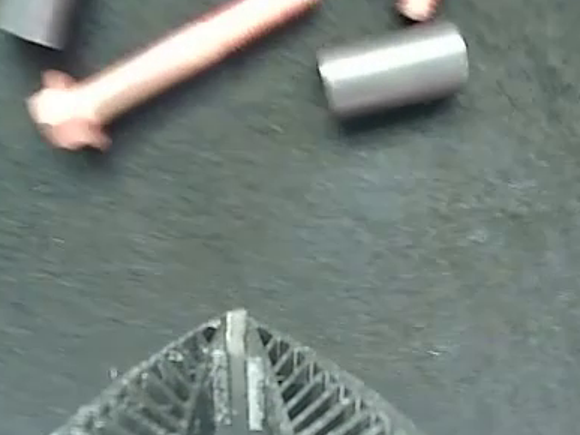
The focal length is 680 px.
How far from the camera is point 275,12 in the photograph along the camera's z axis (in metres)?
0.176

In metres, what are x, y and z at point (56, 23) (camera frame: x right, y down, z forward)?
(-0.057, -0.047, 0.170)

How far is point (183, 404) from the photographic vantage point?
105mm

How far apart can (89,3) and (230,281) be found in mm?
81

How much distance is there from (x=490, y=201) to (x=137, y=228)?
0.319ft

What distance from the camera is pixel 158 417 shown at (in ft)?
0.334

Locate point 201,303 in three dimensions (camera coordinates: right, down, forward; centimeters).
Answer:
(-2.5, 2.4, 19.1)

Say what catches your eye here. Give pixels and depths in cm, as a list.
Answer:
- bolt (174, 56): 17.9 cm

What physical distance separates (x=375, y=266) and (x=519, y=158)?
0.158 ft

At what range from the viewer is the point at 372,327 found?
191mm

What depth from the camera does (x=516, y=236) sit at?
0.184 m

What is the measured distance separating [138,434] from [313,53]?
0.113 meters

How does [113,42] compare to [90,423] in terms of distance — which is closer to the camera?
[90,423]

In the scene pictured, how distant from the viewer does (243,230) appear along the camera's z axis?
187mm

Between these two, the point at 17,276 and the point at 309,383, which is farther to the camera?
the point at 17,276

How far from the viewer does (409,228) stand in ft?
0.607

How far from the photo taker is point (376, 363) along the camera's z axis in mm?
193
